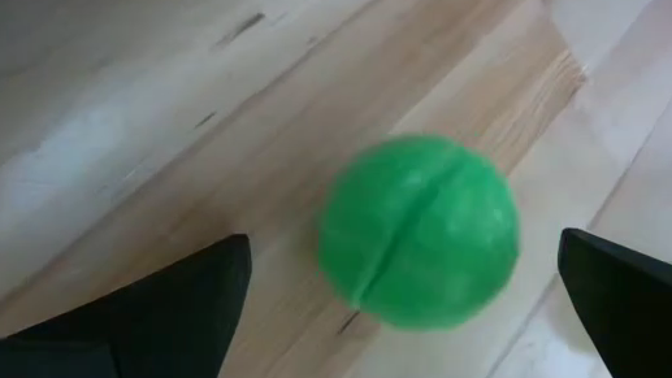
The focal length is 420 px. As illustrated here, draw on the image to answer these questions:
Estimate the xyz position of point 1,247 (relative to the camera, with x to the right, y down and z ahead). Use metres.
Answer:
(-0.074, 0.013, 0.098)

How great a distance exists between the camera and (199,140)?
11.3 centimetres

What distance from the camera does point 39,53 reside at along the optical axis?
101 mm

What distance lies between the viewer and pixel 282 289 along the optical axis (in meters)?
0.121

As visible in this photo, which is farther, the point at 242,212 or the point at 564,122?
the point at 564,122

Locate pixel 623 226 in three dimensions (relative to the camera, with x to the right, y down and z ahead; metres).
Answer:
(0.127, 0.017, 0.177)

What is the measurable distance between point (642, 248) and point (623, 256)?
0.420ft

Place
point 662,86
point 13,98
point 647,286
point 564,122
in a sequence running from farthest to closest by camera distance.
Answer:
point 662,86, point 564,122, point 13,98, point 647,286

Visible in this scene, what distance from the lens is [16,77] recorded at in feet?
0.325

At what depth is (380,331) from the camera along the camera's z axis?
0.132 m

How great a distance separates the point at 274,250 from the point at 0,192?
0.064 meters

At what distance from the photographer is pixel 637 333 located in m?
0.077

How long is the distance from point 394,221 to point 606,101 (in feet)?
0.448

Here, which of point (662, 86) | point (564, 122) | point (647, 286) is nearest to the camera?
point (647, 286)

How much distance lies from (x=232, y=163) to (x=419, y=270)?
57 millimetres

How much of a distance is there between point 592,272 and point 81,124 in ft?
0.404

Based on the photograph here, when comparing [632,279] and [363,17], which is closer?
[632,279]

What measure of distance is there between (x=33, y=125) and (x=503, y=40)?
0.489 ft

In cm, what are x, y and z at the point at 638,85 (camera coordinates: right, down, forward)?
(14.1, -4.8, 18.4)

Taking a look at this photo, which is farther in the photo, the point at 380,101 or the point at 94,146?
the point at 380,101

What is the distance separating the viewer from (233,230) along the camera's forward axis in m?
0.116

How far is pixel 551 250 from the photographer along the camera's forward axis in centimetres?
16.1

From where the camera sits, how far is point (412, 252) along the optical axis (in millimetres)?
99
